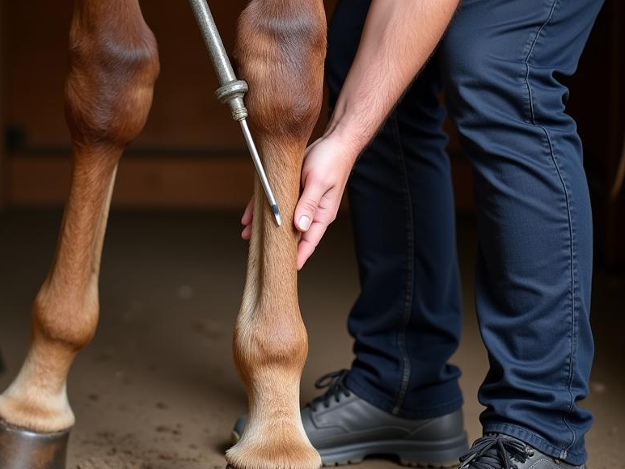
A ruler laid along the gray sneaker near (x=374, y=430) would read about 0.29 m.
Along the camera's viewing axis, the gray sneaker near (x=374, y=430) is 2.11 m out.
